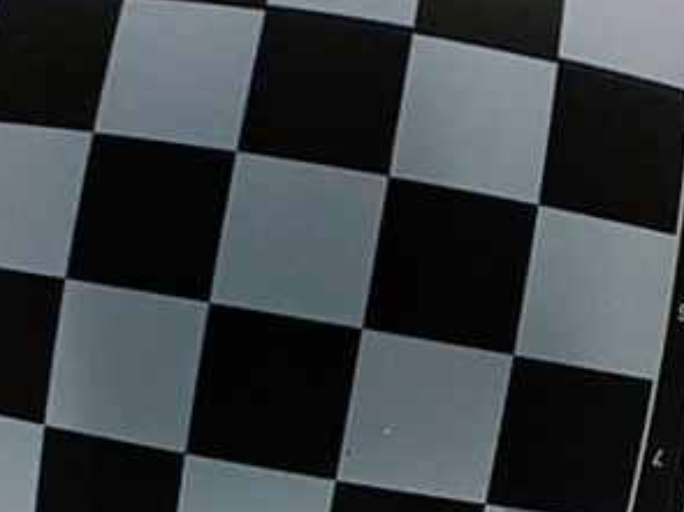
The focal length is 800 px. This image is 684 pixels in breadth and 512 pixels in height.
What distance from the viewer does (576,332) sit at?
160mm

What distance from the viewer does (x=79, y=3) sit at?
0.166 meters

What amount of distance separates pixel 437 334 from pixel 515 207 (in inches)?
1.22

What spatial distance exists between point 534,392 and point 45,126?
0.389ft

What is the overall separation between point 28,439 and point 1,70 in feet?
0.268

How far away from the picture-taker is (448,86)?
16.4 cm

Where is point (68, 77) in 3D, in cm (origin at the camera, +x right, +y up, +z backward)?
(-5.9, 4.0, -16.5)

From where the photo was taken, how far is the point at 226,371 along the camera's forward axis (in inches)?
6.29

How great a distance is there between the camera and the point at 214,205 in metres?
0.162

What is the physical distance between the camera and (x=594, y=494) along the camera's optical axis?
15.8 cm

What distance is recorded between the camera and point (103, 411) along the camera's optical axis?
0.522 ft

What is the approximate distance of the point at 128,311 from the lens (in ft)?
0.528

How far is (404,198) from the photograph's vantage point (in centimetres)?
16.3

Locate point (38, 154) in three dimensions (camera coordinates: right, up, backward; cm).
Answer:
(-6.5, 2.3, -16.4)

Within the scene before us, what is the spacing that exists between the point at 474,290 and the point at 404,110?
0.040 meters

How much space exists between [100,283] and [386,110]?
0.069 m

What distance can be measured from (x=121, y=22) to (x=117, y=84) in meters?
0.015

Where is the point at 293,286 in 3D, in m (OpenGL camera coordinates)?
(-0.010, -0.006, -0.161)
